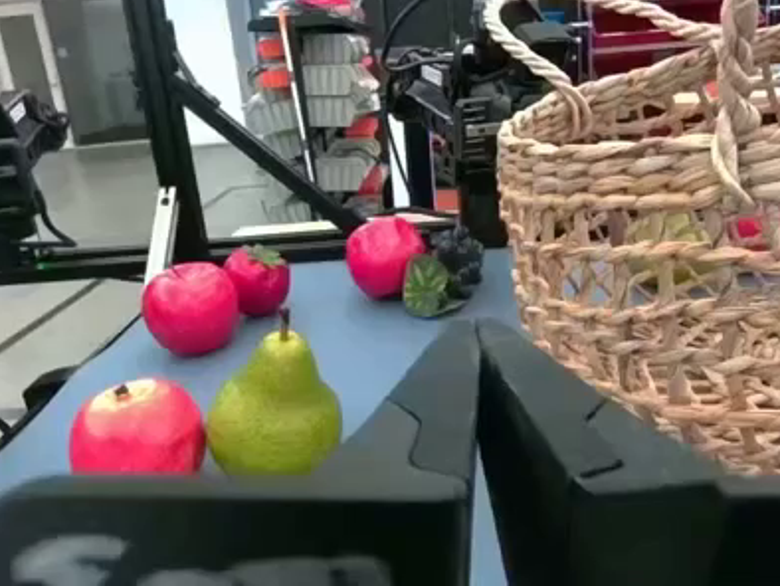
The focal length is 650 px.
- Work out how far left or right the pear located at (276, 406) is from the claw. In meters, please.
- 0.082 m to the left.
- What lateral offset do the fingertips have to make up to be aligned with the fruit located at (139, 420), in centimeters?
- About 15.8 cm to the left.
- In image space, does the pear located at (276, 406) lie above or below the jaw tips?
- The pear located at (276, 406) appears below the jaw tips in the shot.
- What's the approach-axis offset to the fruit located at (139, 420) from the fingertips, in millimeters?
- Around 198 mm forward.
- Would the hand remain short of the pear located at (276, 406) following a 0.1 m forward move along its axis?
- Yes.
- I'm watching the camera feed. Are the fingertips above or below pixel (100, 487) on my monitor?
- The fingertips appear above pixel (100, 487) in the frame.
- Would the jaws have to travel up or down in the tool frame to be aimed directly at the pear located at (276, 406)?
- You'd move down.
